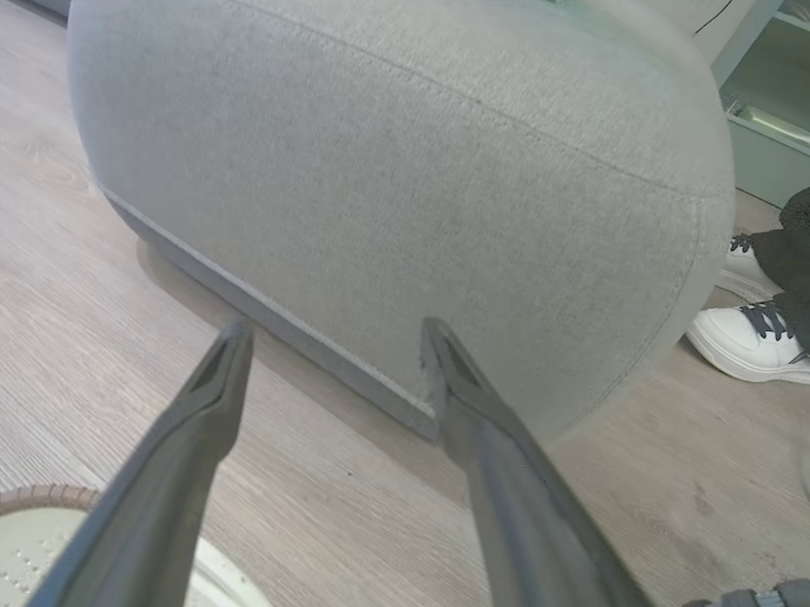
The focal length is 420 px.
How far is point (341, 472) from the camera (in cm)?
41.5
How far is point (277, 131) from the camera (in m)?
0.28
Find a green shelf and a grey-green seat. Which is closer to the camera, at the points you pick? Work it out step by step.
Green shelf: at (795, 111), depth ≈ 115.8 cm
Grey-green seat: at (404, 154), depth ≈ 24.9 cm
Depths: 24.9 < 115.8
Closer to the camera: grey-green seat
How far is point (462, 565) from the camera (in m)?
0.38
